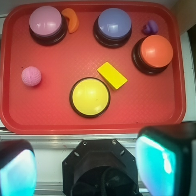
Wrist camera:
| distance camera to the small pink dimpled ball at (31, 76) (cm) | 27.6 |
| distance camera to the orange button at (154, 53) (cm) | 30.2 |
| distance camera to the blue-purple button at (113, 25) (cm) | 29.8 |
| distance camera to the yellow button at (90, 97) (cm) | 28.1 |
